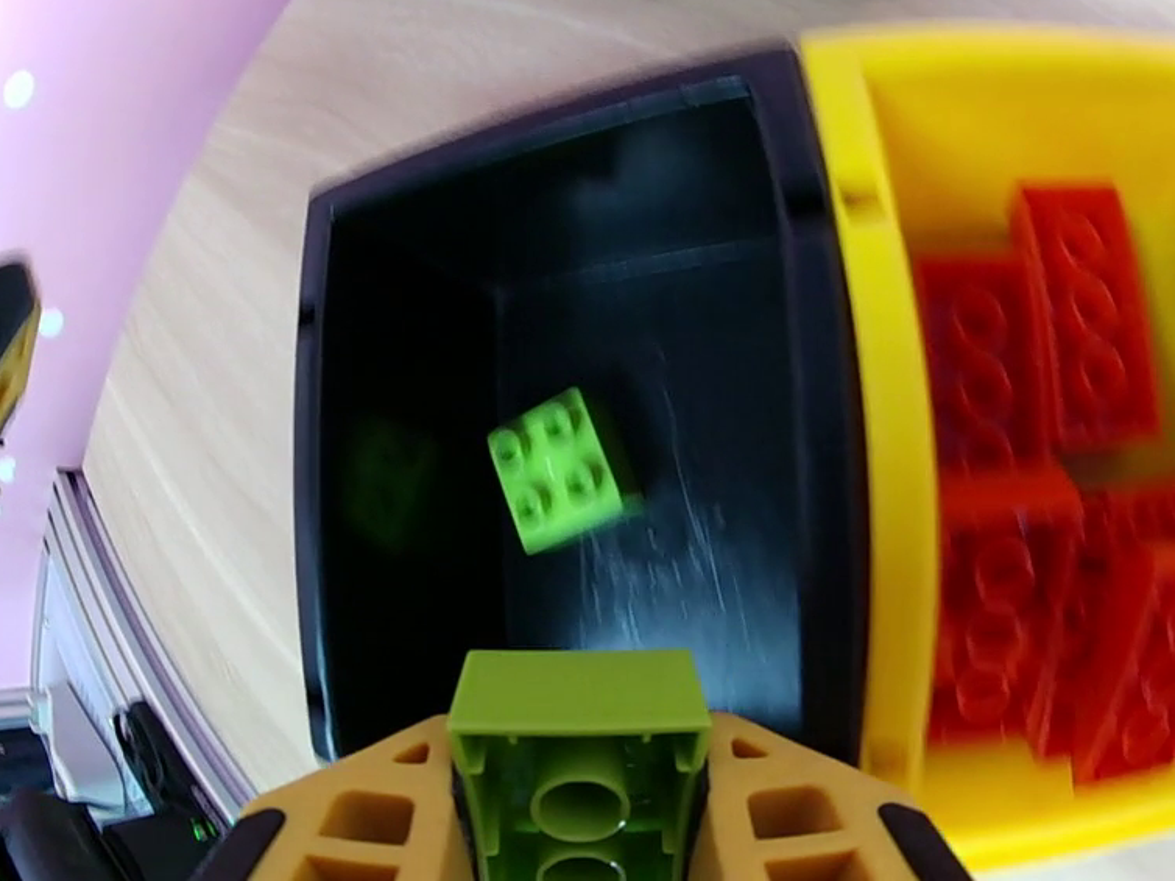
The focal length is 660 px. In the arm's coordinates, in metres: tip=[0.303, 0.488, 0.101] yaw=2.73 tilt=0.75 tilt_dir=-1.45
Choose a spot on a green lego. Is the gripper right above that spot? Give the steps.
Green lego: at (580, 747)
Going straight down, the gripper lands at: (585, 750)
Error right in the image ~ 0.006 m
Error up in the image ~ 0.006 m
Image right, in the arm's axes = (cos(yaw), sin(yaw)) = (cos(2.73), sin(2.73)) = (-0.916, 0.400)
Image up, in the arm's axes = (-sin(yaw), cos(yaw)) = (-0.400, -0.916)
Move = error right * image right + error up * image up = 0.006 * (-0.916, 0.400) + 0.006 * (-0.400, -0.916) = (-0.008, -0.003) m
New position = tip + move = (0.303, 0.488) + (-0.008, -0.003) = (0.295, 0.485) m
Length of the move = sqrt((-0.008)**2 + (-0.003)**2) = 0.009 m
Lined up (within 0.02 m)? 0.009 < 0.02, so yes
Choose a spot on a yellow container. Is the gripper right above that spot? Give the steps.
Yellow container: at (934, 119)
Going straight down, the gripper lands at: (585, 750)
Error right in the image ~ 0.064 m
Error up in the image ~ 0.108 m
Image right, in the arm's axes = (cos(yaw), sin(yaw)) = (cos(2.73), sin(2.73)) = (-0.916, 0.400)
Image up, in the arm's axes = (-sin(yaw), cos(yaw)) = (-0.400, -0.916)
Move = error right * image right + error up * image up = 0.064 * (-0.916, 0.400) + 0.108 * (-0.400, -0.916) = (-0.102, -0.073) m
New position = tip + move = (0.303, 0.488) + (-0.102, -0.073) = (0.201, 0.415) m
Length of the move = sqrt((-0.102)**2 + (-0.073)**2) = 0.125 m
Lined up (within 0.02 m)? 0.125 >= 0.02, so no
